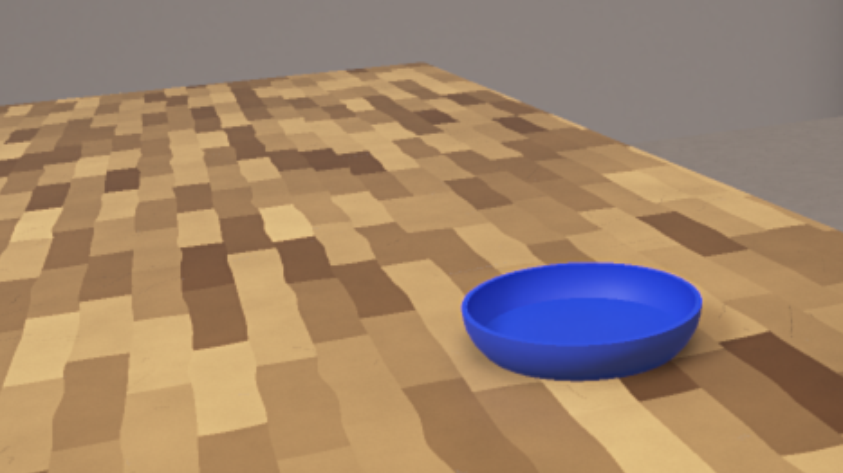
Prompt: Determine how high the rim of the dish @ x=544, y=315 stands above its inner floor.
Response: Approx. 0.012 meters

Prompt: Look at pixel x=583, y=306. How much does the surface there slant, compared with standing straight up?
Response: Approx. 89°

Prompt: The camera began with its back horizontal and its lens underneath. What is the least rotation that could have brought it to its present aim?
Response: Approx. 74°

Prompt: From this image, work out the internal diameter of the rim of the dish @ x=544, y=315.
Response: Approx. 0.075 meters

